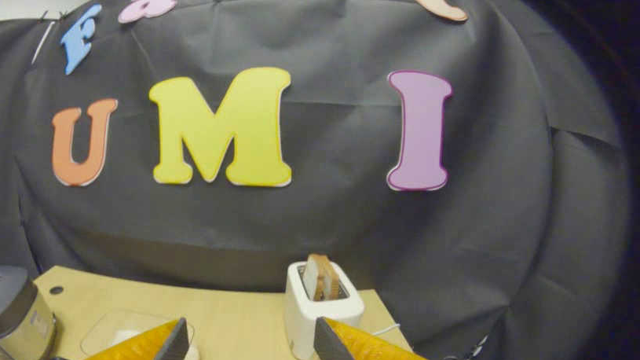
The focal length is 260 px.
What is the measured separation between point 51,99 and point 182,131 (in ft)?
2.17

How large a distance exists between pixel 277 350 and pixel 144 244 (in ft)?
1.59

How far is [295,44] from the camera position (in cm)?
55.6

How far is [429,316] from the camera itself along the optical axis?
0.59m

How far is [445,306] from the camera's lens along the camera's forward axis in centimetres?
58.4

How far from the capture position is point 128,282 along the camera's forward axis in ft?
1.90

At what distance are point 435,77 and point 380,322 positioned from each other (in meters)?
0.66

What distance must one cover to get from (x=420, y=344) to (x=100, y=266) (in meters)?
1.09

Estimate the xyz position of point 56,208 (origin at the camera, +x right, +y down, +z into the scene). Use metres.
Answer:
(-0.890, 0.054, 0.543)

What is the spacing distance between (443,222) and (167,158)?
707 millimetres

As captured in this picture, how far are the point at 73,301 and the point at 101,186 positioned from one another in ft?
1.36

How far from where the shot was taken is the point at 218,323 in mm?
476

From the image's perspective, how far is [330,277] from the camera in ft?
1.47

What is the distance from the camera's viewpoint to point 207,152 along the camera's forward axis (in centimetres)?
55.5

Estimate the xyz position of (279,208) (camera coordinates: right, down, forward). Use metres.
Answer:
(-0.089, 0.072, 0.573)

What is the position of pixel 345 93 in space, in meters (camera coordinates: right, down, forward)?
(0.067, -0.219, 0.557)

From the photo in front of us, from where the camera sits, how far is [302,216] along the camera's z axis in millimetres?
577

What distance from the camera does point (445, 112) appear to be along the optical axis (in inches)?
21.36
